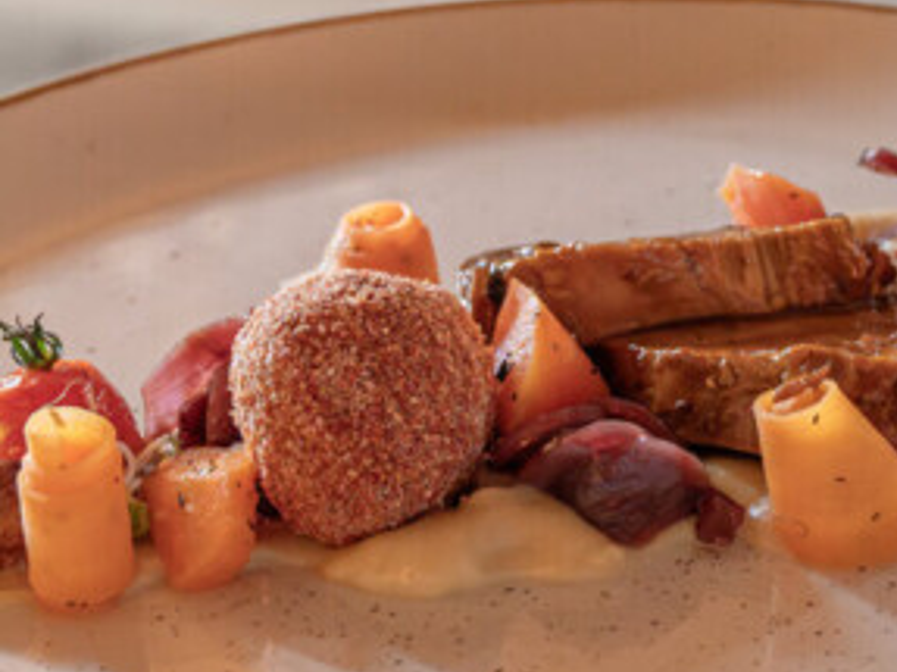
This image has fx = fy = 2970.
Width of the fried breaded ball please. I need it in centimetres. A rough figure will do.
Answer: 5 centimetres
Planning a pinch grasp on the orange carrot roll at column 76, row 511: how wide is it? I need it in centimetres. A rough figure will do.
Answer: 2 centimetres
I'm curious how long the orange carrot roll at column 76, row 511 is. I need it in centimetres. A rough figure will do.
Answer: 3 centimetres
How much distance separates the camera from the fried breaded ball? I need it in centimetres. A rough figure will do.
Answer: 49 centimetres
